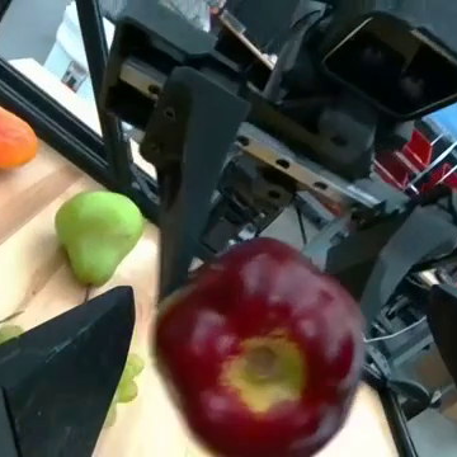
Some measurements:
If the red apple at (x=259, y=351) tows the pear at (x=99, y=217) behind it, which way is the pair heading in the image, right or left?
right
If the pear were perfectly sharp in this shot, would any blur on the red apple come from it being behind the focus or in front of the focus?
in front of the focus
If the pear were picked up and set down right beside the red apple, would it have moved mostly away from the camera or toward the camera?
toward the camera
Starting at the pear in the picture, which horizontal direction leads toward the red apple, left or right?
right
